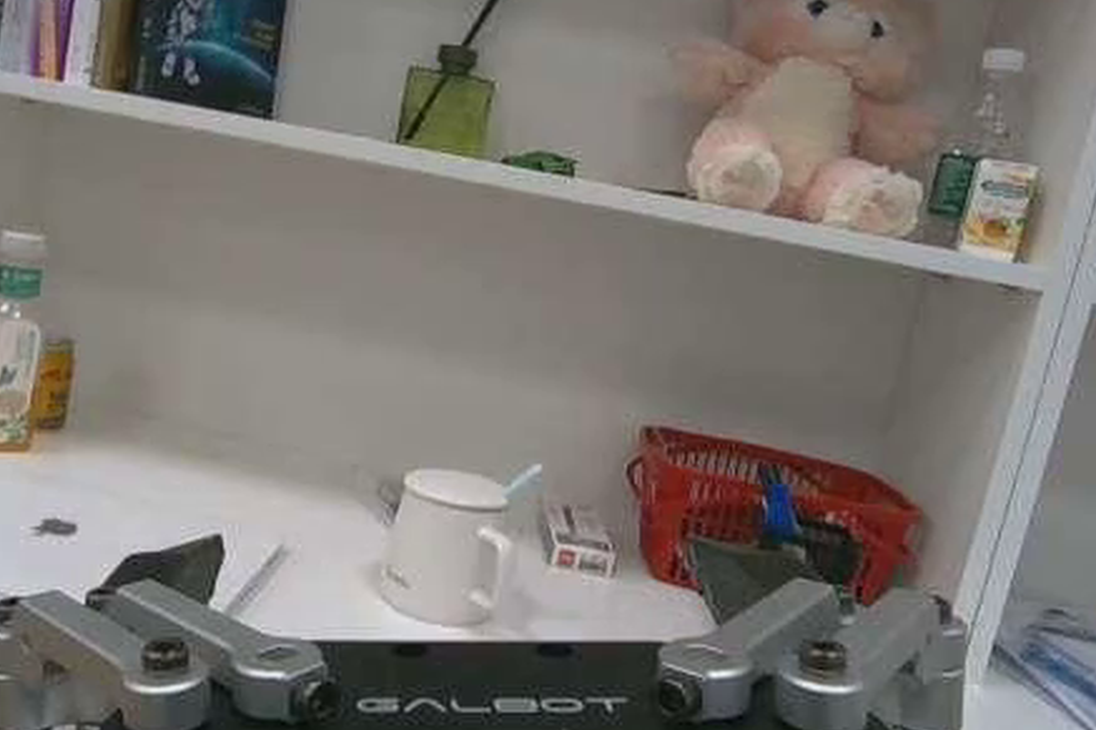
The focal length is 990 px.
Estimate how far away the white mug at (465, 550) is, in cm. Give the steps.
Actual span ≈ 8.9 cm
Endpoints: (393, 532), (507, 562)
Apparent span = √((507 - 393)² + (562 - 532)²) = 118 px
Depth = focal length × actual span / apparent span = 990 × 8.9 / 118 = 74.7 cm
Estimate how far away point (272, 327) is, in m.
1.09
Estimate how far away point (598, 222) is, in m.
0.96
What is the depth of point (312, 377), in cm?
108.8
